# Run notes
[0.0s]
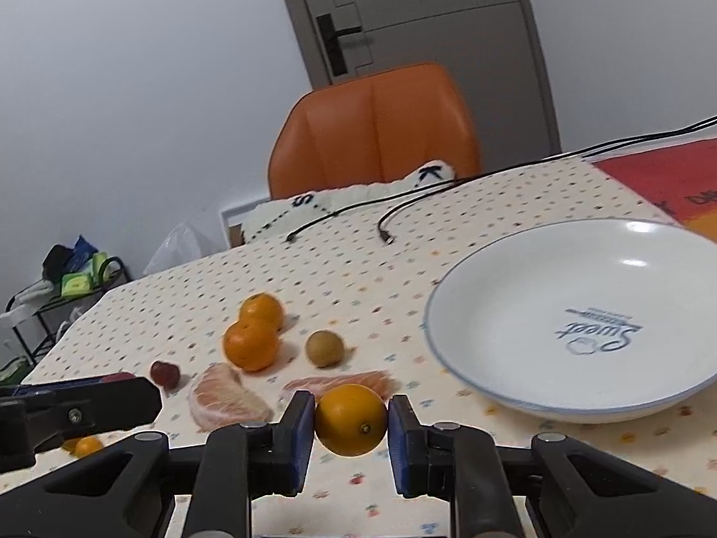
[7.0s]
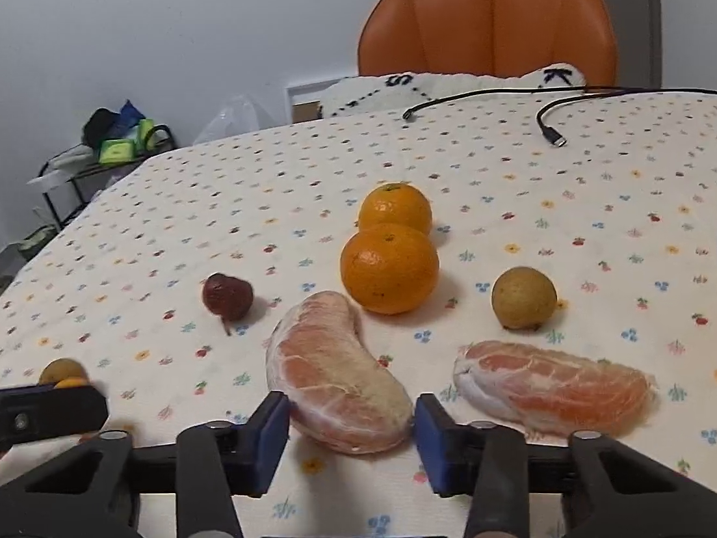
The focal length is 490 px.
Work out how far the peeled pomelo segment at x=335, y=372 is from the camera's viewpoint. 170 mm.
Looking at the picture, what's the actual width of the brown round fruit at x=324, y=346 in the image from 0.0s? 30 mm.
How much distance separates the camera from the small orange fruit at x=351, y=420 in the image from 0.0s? 127 mm.
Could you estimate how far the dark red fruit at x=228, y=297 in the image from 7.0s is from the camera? 233 mm.
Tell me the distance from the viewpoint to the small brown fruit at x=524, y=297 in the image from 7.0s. 188 mm.
